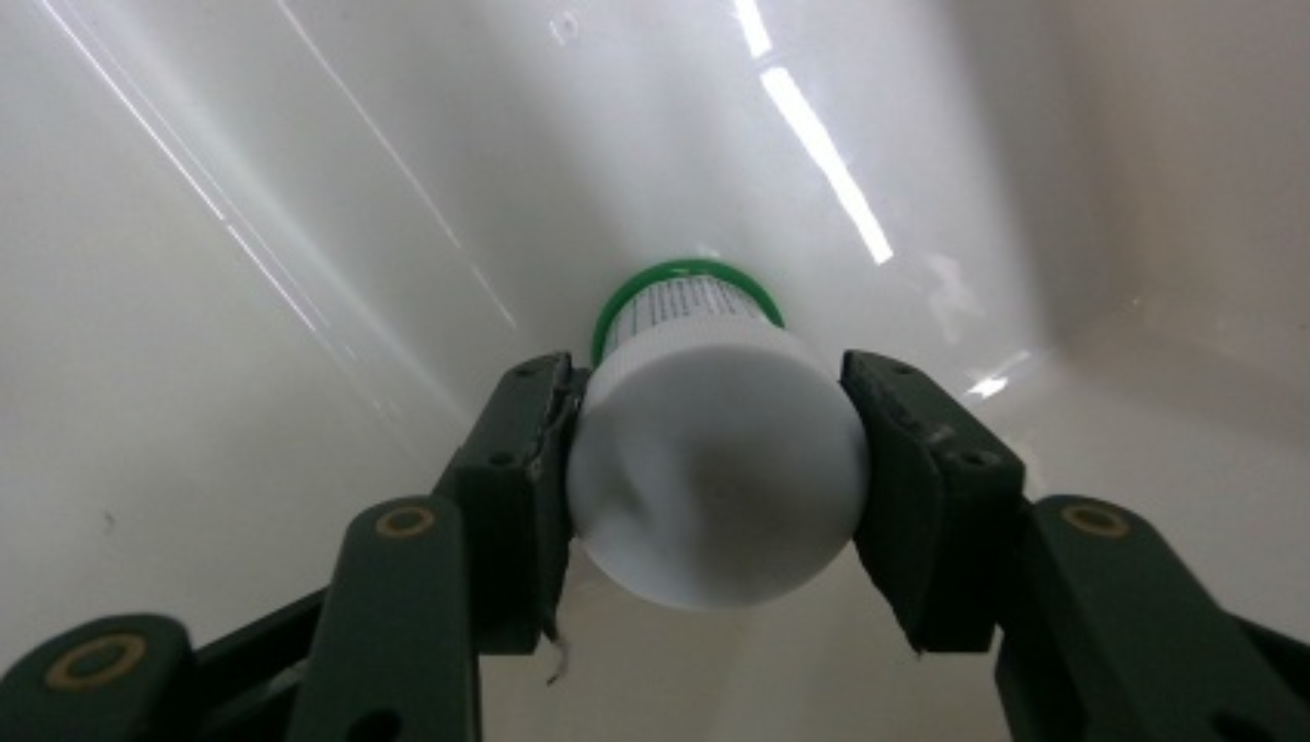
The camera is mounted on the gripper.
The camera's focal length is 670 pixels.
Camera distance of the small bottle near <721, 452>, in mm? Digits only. 82
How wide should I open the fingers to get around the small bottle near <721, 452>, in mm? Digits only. 36
